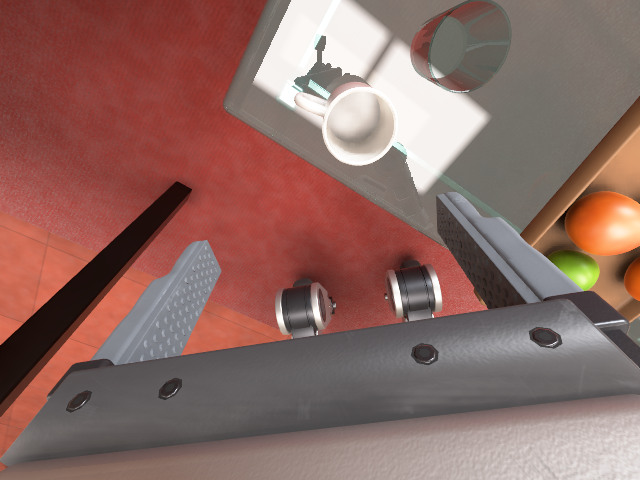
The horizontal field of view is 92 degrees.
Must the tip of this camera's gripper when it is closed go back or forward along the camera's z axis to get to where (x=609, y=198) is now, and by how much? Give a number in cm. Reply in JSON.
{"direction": "forward", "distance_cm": 25.2}

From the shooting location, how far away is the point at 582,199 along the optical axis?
432 millimetres

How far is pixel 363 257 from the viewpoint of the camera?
41.12 inches

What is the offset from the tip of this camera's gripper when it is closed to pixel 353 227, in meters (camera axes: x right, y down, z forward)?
(0.106, -0.037, 0.830)

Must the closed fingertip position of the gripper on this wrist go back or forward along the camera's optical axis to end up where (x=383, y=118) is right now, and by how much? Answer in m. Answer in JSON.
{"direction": "forward", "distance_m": 0.223}

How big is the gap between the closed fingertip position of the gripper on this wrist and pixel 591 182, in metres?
0.488

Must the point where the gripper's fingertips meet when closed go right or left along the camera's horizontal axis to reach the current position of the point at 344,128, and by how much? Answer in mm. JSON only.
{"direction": "right", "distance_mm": 31}

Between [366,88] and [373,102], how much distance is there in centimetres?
8.3

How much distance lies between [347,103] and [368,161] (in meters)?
0.093

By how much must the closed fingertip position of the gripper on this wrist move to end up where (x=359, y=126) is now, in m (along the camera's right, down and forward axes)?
(0.051, -0.144, 0.248)

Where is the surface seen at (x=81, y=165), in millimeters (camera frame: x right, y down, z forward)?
(-674, -211, 877)

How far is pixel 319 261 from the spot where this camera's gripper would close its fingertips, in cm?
90.4

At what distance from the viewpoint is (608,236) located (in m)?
0.399

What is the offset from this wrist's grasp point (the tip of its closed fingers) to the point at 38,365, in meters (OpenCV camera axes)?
(-0.385, 0.173, 0.271)

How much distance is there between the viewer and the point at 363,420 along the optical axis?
0.161ft

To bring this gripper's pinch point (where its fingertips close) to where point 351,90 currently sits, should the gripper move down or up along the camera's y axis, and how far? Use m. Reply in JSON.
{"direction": "up", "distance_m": 0.147}

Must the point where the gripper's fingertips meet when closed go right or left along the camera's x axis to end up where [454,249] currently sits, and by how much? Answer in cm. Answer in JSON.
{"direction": "right", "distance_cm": 5.4}

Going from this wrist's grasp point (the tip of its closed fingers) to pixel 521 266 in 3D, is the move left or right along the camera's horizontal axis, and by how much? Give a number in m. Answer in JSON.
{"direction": "right", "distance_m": 0.057}

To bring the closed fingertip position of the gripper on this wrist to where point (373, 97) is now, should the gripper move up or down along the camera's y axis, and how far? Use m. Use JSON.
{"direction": "up", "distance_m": 0.174}

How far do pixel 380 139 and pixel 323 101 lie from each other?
8.2 cm
